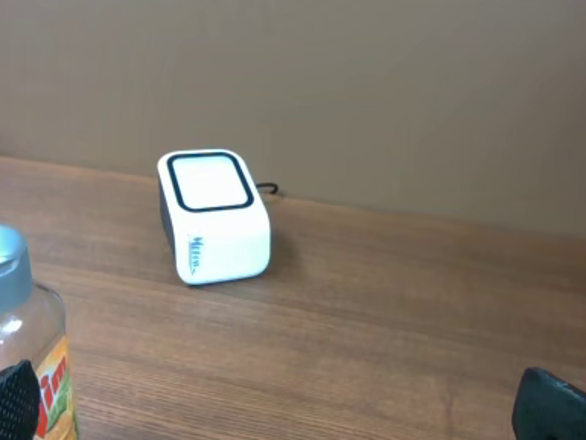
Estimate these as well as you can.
For this image, determine the depth of pixel column 550, row 302. Roughly is fine.

~48 cm

Looking at this photo, what's the depth of pixel column 364, row 282? Roughly is fine.

~48 cm

What's the range from the camera to pixel column 585, row 95? Roughly is fine.

~54 cm

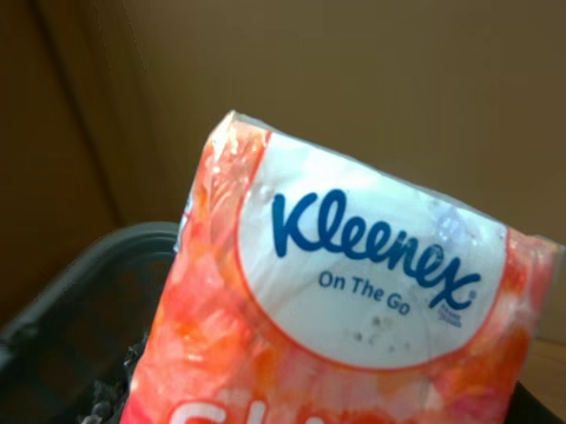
For this image, determine the depth of pixel column 203, row 32. Roughly is fine.

~50 cm

Looking at this photo, what's the depth of pixel column 541, row 218? Roughly is fine.

~48 cm

What's the range from the camera to pixel column 482, row 249? Roughly is fine.

~6 cm

